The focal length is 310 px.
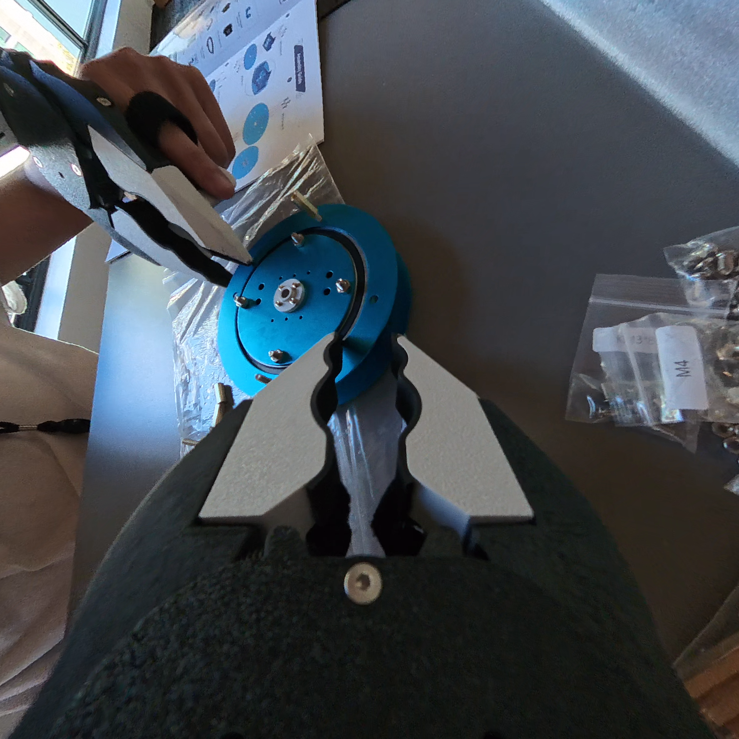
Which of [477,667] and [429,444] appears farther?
[429,444]

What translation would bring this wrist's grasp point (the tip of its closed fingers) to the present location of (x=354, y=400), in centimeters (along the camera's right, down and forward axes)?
(-0.7, 3.2, 1.6)

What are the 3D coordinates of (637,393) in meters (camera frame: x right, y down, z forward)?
(0.097, 0.009, 0.112)

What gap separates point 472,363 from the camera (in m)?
0.147

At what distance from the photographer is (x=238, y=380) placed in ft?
0.573

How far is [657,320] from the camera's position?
0.386 ft

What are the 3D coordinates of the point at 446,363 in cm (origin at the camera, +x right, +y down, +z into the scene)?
(3.8, -0.3, 15.3)

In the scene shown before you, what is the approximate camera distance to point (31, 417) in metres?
0.321

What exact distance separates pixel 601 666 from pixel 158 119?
28.0 cm

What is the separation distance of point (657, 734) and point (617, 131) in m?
0.209

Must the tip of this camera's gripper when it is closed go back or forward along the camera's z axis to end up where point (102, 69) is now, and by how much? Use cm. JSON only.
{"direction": "forward", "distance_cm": 3.1}

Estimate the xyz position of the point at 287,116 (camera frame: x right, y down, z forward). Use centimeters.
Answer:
(-7.2, -22.2, 27.2)

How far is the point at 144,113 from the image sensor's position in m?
0.177

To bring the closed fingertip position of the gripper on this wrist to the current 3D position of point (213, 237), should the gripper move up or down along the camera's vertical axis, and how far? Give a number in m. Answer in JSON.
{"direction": "up", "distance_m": 0.063}

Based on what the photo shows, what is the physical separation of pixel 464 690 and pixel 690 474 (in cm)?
11.7

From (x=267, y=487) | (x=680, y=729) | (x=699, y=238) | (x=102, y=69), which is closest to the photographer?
(x=680, y=729)

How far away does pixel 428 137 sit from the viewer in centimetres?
19.7

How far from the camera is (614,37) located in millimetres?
158

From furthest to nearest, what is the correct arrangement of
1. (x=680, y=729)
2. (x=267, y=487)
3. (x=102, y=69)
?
(x=102, y=69)
(x=267, y=487)
(x=680, y=729)

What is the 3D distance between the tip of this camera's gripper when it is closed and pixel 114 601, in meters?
0.122

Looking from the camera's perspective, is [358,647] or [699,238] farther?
[699,238]

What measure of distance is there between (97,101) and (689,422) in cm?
29.9

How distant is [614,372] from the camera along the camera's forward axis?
0.395 feet

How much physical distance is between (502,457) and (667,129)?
0.174 m

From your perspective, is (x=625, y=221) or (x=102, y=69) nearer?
(x=625, y=221)

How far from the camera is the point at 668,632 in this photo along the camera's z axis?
3.85 inches

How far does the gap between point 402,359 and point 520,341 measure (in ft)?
0.201
